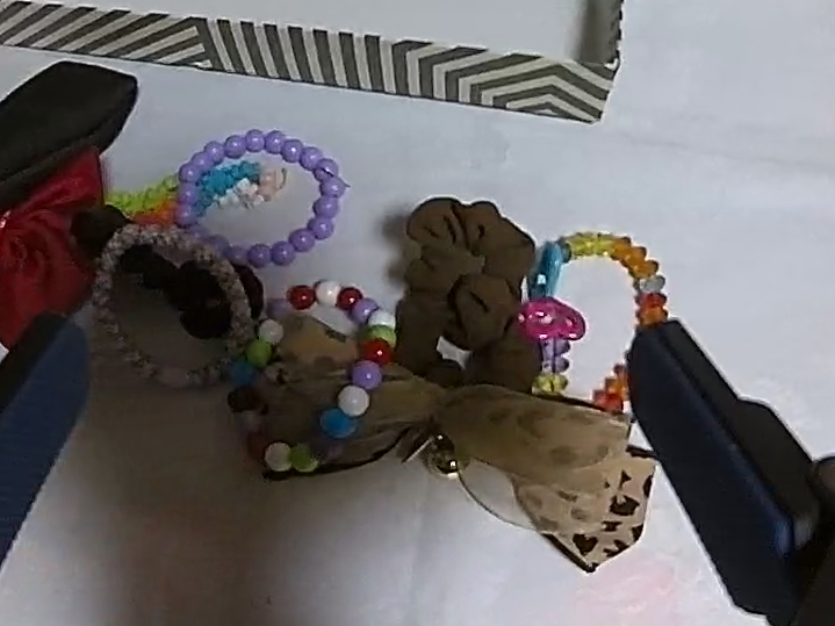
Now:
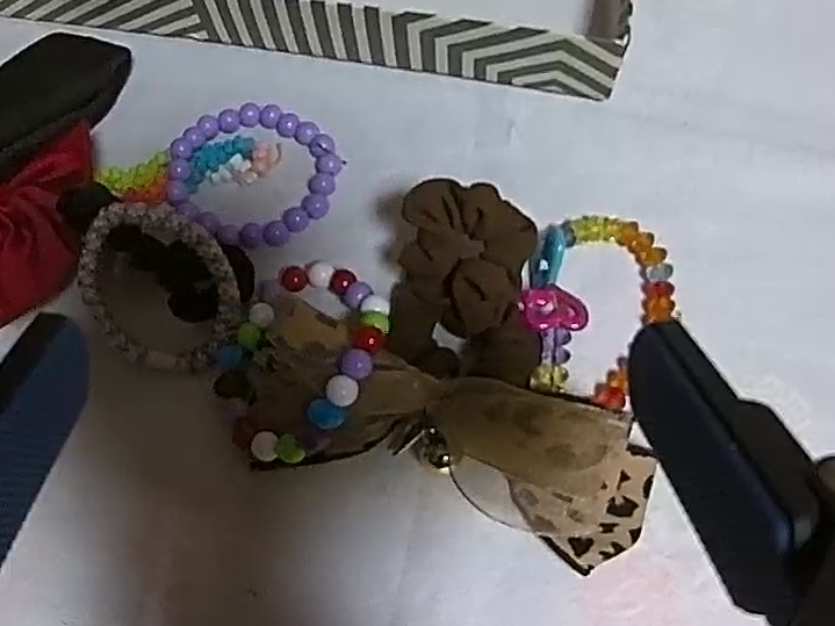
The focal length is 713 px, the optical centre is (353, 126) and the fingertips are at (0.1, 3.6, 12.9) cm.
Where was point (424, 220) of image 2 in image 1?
[428, 237]
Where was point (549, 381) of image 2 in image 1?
[550, 387]
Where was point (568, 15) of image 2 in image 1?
[559, 41]
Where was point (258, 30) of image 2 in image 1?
[261, 59]
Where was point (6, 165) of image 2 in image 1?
[18, 190]
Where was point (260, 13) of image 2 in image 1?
[264, 42]
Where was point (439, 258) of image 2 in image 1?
[443, 273]
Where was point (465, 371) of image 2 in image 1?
[469, 380]
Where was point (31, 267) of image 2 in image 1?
[45, 288]
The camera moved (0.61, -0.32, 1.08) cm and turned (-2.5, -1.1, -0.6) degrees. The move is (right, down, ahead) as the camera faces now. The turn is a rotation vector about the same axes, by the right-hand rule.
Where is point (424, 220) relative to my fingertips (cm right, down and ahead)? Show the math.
Same point in image 1: (428, 237)
Lens distortion: small
Corrected for the turn = (428, 237) rotated by (2.5, 1.1, 0.6) degrees = (440, 206)
Disparity in x = 440 − 424 = 16 px
Pixels from centre = 440 − 353 = 87 px
Depth = (focal length × move right − pixels from centre × move ahead) ÷ disparity = (713 × 0.61 − 87 × 1.08) ÷ 16 = (434.93 − 93.96) ÷ 16 = 340.97 ÷ 16 = 21.3 cm
Right of the camera = (x − centre x) × depth ÷ focal length = (424 − 353) × 21.3 ÷ 713 = 2.1 cm
Down from the camera = (y − centre y) × depth ÷ focal length = (220 − 126) × 21.3 ÷ 713 = 2.8 cm
Offset = (right, down, depth) − fingertips = (2.1, 2.8, 21.3) − (0.1, 3.6, 12.9) = (2.0, -0.8, 8.4) cm
Is that point where the fingertips would close? no
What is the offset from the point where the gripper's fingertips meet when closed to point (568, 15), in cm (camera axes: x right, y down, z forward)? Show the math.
Same point in image 1: (559, 41)
Lens distortion: small
Corrected for the turn = (559, 41) rotated by (2.5, 1.1, 0.6) degrees = (576, 11)
Disparity in x = 576 − 568 = 8 px, too small to triangulate
Depth by eye ≈ 31.2 cm
Right of the camera ≈ 9.8 cm
Down from the camera ≈ -5.1 cm
Offset = (right, down, depth) − fingertips = (9.8, -5.1, 31.2) − (0.1, 3.6, 12.9) = (9.7, -8.7, 18.3) cm
Is that point where the fingertips would close? no
